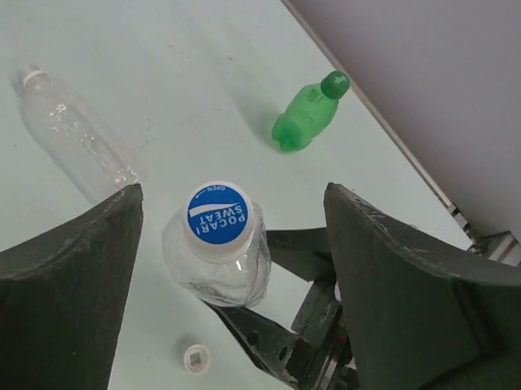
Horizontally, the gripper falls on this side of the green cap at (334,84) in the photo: left
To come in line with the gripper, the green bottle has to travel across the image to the left.
